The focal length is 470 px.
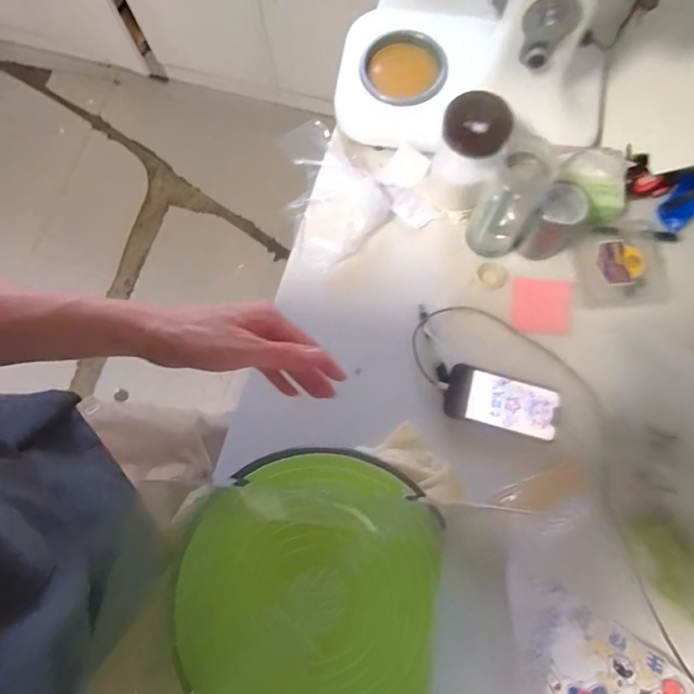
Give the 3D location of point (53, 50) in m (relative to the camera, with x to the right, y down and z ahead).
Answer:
(-1.040, -1.052, 1.656)

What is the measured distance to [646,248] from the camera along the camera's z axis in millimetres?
650

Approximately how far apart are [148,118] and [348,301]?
1548mm

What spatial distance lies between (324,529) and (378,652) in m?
0.121

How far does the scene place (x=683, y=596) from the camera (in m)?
0.539

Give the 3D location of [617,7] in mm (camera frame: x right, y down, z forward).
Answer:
(445, -558, 768)

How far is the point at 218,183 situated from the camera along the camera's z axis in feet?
6.081

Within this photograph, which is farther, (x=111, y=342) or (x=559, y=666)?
(x=559, y=666)

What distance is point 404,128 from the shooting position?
70.4 cm

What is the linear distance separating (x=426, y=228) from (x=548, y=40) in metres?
0.270

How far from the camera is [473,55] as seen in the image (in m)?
0.686

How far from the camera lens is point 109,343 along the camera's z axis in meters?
0.344

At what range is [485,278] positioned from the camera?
2.158 feet

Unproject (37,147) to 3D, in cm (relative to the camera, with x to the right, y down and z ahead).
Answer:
(-115.9, -74.7, 174.6)

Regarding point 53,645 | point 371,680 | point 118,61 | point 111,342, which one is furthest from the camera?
point 118,61

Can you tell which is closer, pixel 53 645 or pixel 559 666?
pixel 53 645

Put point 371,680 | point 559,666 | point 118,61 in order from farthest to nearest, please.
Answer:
1. point 118,61
2. point 559,666
3. point 371,680

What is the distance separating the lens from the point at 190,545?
1.550ft

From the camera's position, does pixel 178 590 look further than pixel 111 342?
Yes

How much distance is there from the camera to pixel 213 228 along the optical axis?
1.582 meters

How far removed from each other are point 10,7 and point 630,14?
1.823 metres

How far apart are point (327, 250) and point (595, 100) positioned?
1.499ft

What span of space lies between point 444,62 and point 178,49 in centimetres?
123.4
